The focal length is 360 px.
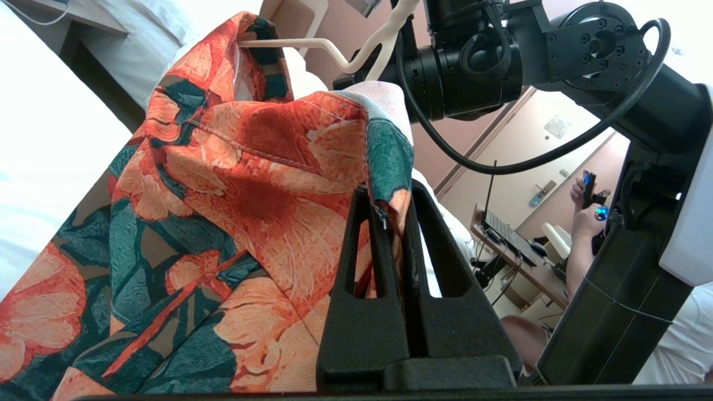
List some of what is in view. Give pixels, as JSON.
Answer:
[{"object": "seated person", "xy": [585, 223]}, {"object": "collar", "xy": [276, 67]}, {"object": "shirt", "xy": [234, 183]}]

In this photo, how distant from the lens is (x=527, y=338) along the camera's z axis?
1.35 m

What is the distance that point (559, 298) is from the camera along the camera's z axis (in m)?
1.17

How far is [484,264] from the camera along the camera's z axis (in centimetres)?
142.4
